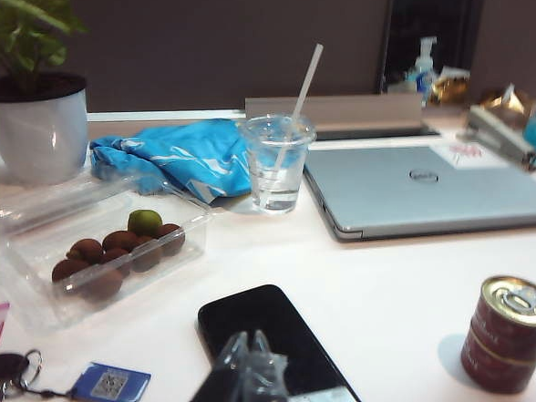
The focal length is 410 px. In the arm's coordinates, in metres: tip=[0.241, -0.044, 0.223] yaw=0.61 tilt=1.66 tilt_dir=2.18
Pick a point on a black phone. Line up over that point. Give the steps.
Black phone: pixel (267, 328)
Spot straight below the gripper: below the image
Error right in the image ≈ -0.004 m
Error up in the image ≈ 0.200 m
Image right, in the arm's axes = (cos(yaw), sin(yaw)) = (cos(0.61), sin(0.61)) = (0.820, 0.573)
Image up, in the arm's axes = (-sin(yaw), cos(yaw)) = (-0.573, 0.820)
Move = error right × image right + error up × image up = -0.004 × (0.820, 0.573) + 0.200 × (-0.573, 0.820) = (-0.118, 0.162) m
Goal = tip + move = (0.241, -0.044) + (-0.118, 0.162) = (0.123, 0.118) m
Distance to move = √((-0.118)² + 0.162²) = 0.200 m
Lined up to begin with (within 0.02 m)? 0.200 ≥ 0.02, so no
